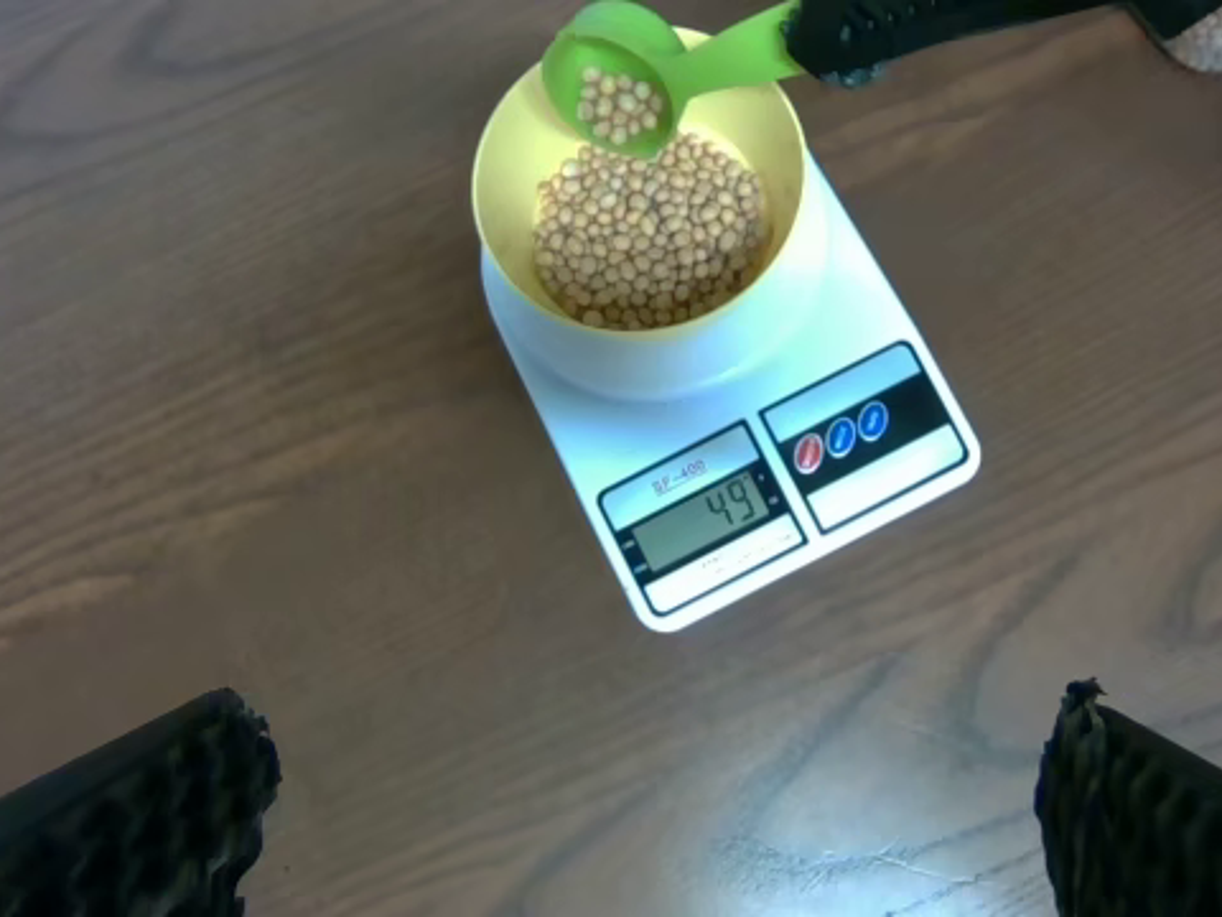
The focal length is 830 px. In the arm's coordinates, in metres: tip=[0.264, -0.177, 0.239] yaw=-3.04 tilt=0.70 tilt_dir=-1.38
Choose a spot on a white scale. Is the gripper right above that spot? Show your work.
White scale: at (734, 480)
Spot straight below the gripper: (706, 686)
Error right in the picture ≈ 0.012 m
Error up in the picture ≈ 0.080 m
Picture right, in the arm's axes = (cos(yaw), sin(yaw)) = (cos(-3.04), sin(-3.04)) = (-0.995, -0.101)
Picture up, in the arm's axes = (-sin(yaw), cos(yaw)) = (0.101, -0.995)
Move = error right × picture right + error up × picture up = 0.012 × (-0.995, -0.101) + 0.080 × (0.101, -0.995) = (-0.004, -0.081) m
Target = tip + move = (0.264, -0.177) + (-0.004, -0.081) = (0.260, -0.258) m
Length of the move = √((-0.004)² + (-0.081)²) = 0.081 m
Lined up (within 0.02 m)? 0.081 ≥ 0.02, so no
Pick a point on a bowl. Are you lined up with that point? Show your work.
Bowl: at (660, 365)
Spot straight below the gripper: (706, 686)
Error right in the picture ≈ -0.015 m
Error up in the picture ≈ 0.117 m
Picture right, in the arm's axes = (cos(yaw), sin(yaw)) = (cos(-3.04), sin(-3.04)) = (-0.995, -0.101)
Picture up, in the arm's axes = (-sin(yaw), cos(yaw)) = (0.101, -0.995)
Move = error right × picture right + error up × picture up = -0.015 × (-0.995, -0.101) + 0.117 × (0.101, -0.995) = (0.027, -0.115) m
Target = tip + move = (0.264, -0.177) + (0.027, -0.115) = (0.291, -0.292) m
Length of the move = √(0.027² + (-0.115)²) = 0.118 m
Lined up (within 0.02 m)? 0.118 ≥ 0.02, so no
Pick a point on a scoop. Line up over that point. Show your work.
Scoop: at (711, 67)
Spot straight below the gripper: (706, 686)
Error right in the picture ≈ 0.006 m
Error up in the picture ≈ 0.170 m
Picture right, in the arm's axes = (cos(yaw), sin(yaw)) = (cos(-3.04), sin(-3.04)) = (-0.995, -0.101)
Picture up, in the arm's axes = (-sin(yaw), cos(yaw)) = (0.101, -0.995)
Move = error right × picture right + error up × picture up = 0.006 × (-0.995, -0.101) + 0.170 × (0.101, -0.995) = (0.011, -0.170) m
Target = tip + move = (0.264, -0.177) + (0.011, -0.170) = (0.275, -0.347) m
Length of the move = √(0.011² + (-0.170)²) = 0.170 m
Lined up before the move (within 0.02 m)? 0.170 ≥ 0.02, so no
